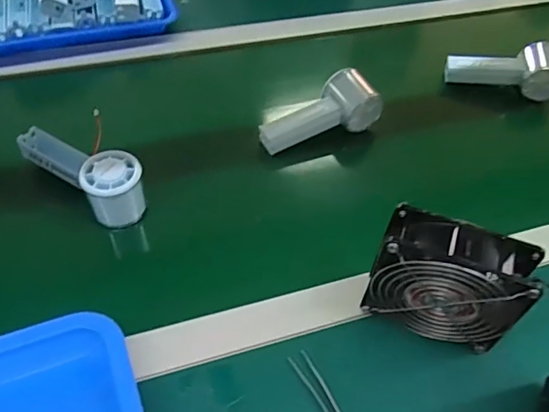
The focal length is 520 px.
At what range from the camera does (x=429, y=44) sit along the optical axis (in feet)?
4.36

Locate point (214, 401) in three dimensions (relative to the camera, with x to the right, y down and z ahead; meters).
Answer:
(-0.048, 0.158, 0.419)

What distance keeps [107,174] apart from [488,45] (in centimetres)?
110.5

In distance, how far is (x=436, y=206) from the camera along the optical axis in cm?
86.3

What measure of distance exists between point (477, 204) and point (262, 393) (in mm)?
564

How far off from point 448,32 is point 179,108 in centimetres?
76.8

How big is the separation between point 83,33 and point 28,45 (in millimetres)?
72

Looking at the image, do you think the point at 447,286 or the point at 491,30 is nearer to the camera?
the point at 447,286

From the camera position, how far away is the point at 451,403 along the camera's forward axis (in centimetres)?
44.6

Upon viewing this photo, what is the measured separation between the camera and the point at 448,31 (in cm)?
129.1

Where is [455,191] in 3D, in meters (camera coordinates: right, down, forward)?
(0.299, -0.024, 0.845)

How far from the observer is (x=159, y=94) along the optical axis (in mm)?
865

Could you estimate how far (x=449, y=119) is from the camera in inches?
30.65

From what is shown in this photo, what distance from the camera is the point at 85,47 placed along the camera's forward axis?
2.407 ft

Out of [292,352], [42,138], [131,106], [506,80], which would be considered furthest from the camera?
[131,106]

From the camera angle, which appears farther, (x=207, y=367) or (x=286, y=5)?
(x=286, y=5)

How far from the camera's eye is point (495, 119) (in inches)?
29.94

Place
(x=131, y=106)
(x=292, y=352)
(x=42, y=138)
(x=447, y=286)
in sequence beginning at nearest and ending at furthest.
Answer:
(x=447, y=286), (x=292, y=352), (x=42, y=138), (x=131, y=106)

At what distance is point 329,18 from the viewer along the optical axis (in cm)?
83.9

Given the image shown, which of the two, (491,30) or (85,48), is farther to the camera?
(491,30)

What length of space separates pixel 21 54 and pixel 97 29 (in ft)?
0.34

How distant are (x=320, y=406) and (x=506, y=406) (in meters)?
0.16

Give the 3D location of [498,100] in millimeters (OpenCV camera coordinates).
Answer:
(324, -152, 737)
